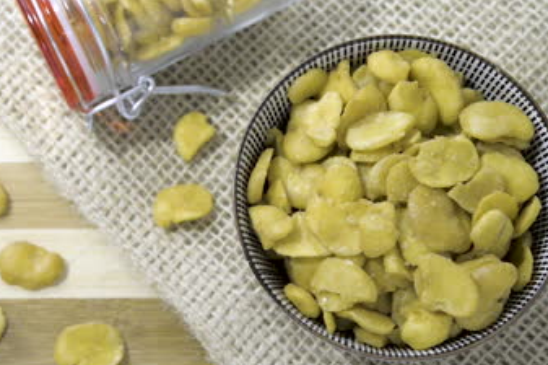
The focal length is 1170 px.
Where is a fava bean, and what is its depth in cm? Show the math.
Pixel: (446, 162)
Opposite edges: (412, 170), (477, 153)
Span in the image = sqrt((477 - 412)^2 + (170 - 153)^2) = 67 px
Real span ≈ 2.0 cm
Depth = focal length * real span / span in the image = 1170 * 2.0 / 67 = 34.9 cm
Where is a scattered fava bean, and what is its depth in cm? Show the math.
Pixel: (496, 123)
Opposite edges: (459, 116), (532, 129)
Span in the image = sqrt((532 - 459)^2 + (129 - 116)^2) = 74 px
Real span ≈ 2.2 cm
Depth = focal length * real span / span in the image = 1170 * 2.2 / 74 = 34.8 cm
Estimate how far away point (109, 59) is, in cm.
39.2
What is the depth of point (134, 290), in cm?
42.5
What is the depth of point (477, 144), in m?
0.355
